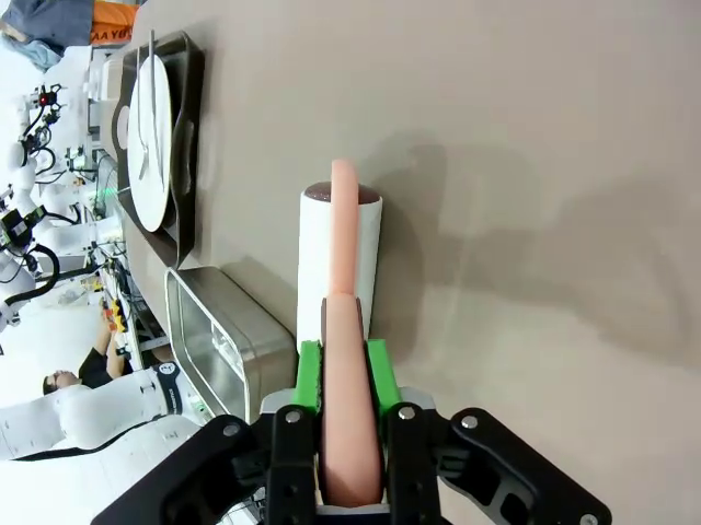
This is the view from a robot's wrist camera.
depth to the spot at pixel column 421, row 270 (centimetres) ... 22
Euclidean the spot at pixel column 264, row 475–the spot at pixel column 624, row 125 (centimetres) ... 18
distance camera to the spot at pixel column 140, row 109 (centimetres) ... 54
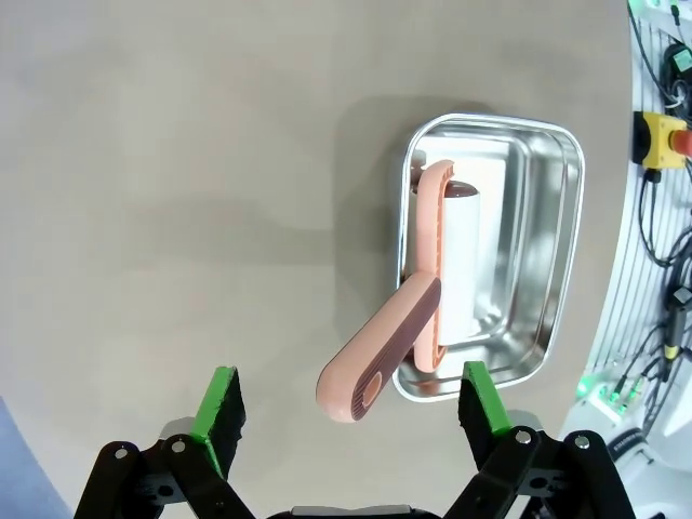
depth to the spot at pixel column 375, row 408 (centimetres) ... 32
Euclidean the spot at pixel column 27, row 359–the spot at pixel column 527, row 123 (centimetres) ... 40
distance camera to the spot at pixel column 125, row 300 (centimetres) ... 25
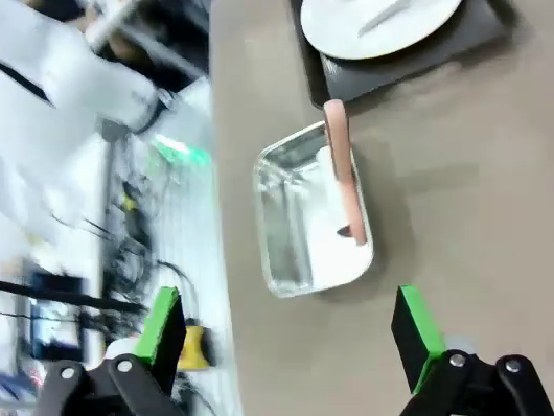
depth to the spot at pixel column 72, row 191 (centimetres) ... 122
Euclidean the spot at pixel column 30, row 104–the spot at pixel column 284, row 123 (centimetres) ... 262
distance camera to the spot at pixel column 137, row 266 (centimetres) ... 91
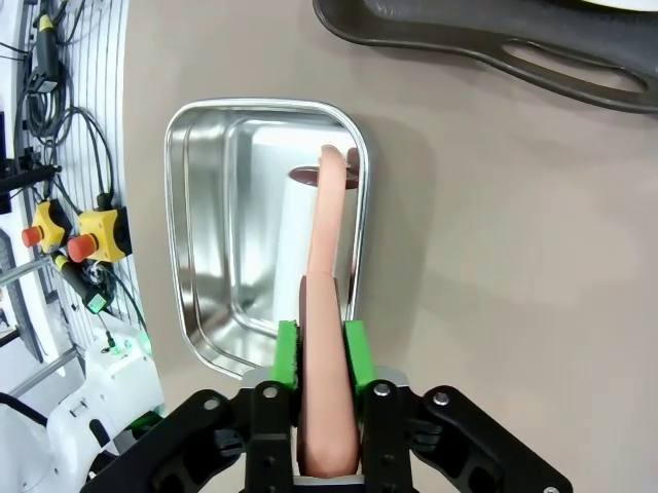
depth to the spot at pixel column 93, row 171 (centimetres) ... 54
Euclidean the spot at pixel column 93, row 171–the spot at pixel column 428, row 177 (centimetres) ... 58
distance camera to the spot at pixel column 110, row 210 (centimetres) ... 53
